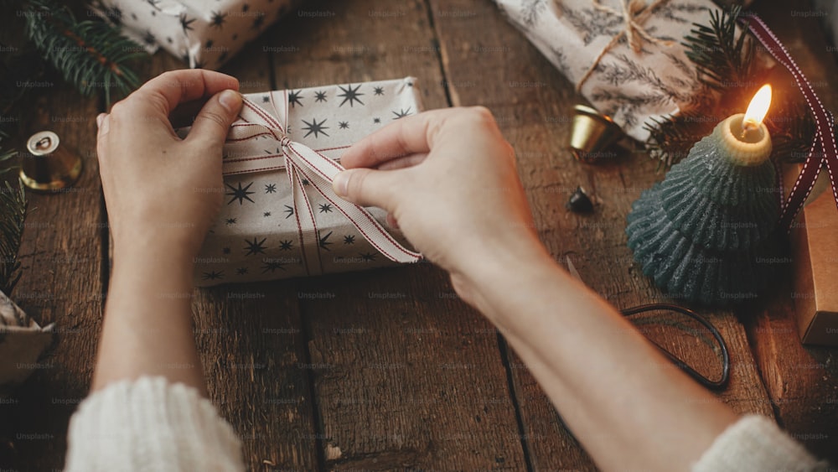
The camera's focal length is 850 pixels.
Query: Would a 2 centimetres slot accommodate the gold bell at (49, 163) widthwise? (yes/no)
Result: no
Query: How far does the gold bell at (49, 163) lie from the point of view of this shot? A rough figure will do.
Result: 53 centimetres
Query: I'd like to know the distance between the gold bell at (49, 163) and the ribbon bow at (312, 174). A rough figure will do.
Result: 17 centimetres
